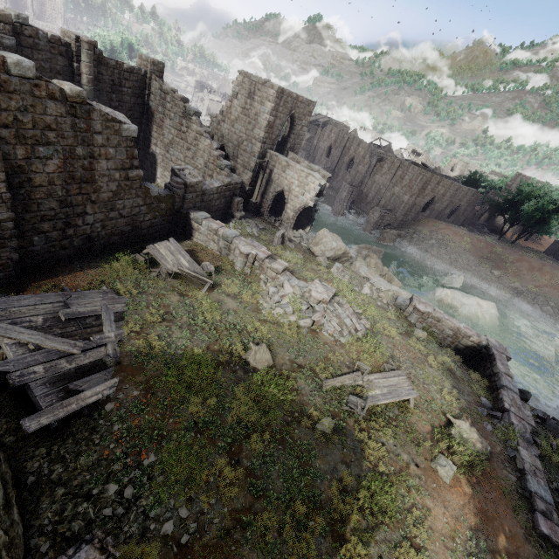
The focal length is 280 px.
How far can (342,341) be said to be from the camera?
13188 mm

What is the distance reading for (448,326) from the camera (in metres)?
17.0

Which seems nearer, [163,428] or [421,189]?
[163,428]

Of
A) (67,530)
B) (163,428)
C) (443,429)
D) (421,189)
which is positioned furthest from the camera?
(421,189)

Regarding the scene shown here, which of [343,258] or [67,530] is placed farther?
[343,258]

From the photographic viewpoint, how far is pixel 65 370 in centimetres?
775

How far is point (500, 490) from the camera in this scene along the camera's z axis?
912 centimetres

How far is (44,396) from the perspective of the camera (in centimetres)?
695

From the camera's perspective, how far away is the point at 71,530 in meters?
5.63

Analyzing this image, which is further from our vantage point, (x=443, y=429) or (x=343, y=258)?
(x=343, y=258)

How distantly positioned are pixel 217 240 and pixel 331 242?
28.8 feet

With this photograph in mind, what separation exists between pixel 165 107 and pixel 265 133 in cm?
765

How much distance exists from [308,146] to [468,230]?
39202 millimetres

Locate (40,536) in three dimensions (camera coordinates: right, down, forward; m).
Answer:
(-4.65, 5.01, 5.45)

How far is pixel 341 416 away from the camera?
9742mm

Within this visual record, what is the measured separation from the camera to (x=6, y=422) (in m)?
6.82

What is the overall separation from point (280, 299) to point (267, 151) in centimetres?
1575

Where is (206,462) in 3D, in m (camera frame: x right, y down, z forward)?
(-1.90, 4.77, 7.28)

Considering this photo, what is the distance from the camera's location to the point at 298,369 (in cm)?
1095

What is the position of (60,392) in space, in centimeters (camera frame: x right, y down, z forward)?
(-570, 295, 728)

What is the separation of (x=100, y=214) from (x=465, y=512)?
17.2 meters

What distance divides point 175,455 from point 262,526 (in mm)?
2603

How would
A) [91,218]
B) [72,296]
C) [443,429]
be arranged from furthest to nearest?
1. [91,218]
2. [443,429]
3. [72,296]
